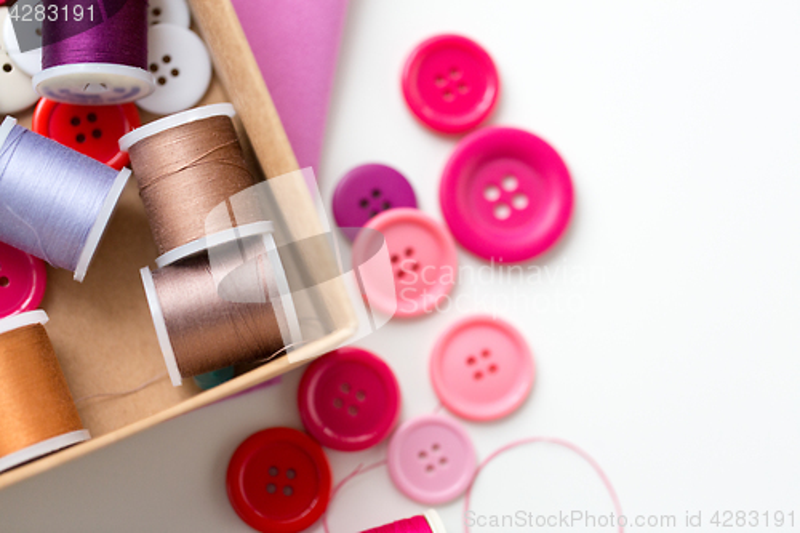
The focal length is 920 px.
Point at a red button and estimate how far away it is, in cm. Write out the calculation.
Position in the image: (88, 128)
Opposite edges: (34, 116), (135, 128)
Size in the image = √((135 − 34)² + (128 − 116)²) = 102 px
True size ≈ 2.2 cm
Depth = focal length × true size ÷ size in the image = 920 × 2.2 ÷ 102 = 19.8 cm
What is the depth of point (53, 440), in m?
0.18
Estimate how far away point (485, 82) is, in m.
0.21
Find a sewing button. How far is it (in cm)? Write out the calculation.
Position in the image: (506, 194)
Opposite edges: (464, 138), (546, 248)
Size in the image = √((546 − 464)² + (248 − 138)²) = 137 px
True size ≈ 3.3 cm
Depth = focal length × true size ÷ size in the image = 920 × 3.3 ÷ 137 = 22.2 cm
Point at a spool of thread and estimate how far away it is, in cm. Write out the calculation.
Position in the image: (221, 308)
Opposite edges: (156, 332), (287, 282)
Size in the image = √((287 − 156)² + (332 − 282)²) = 140 px
True size ≈ 2.7 cm
Depth = focal length × true size ÷ size in the image = 920 × 2.7 ÷ 140 = 17.7 cm
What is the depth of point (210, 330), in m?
0.18
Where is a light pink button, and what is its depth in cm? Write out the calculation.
Position in the image: (482, 368)
Opposite edges: (452, 325), (512, 410)
Size in the image = √((512 − 452)² + (410 − 325)²) = 104 px
True size ≈ 2.5 cm
Depth = focal length × true size ÷ size in the image = 920 × 2.5 ÷ 104 = 22.1 cm
